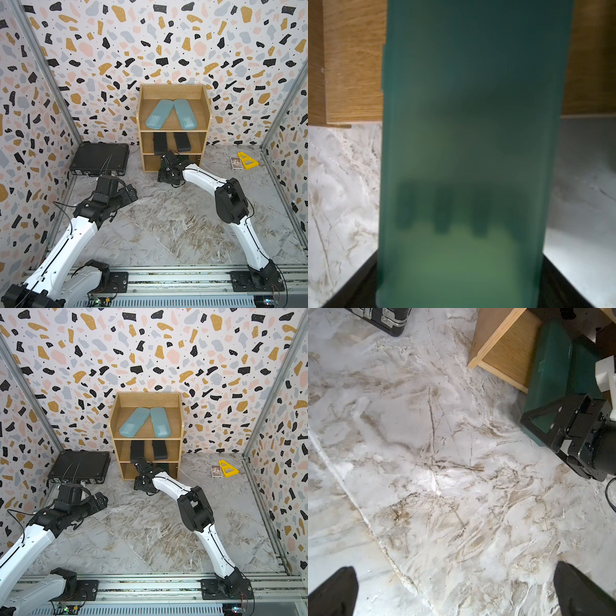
Q: Would the jaws have to travel up or down in the wrist-cam image to be aimed directly at the dark green case at x=552, y=363?
A: up
Q: What's the depth of the dark green case at x=552, y=363 in this frame?
A: around 33.3 centimeters
Q: You're trying to reach the dark green case at x=552, y=363. Move left or right?
A: right
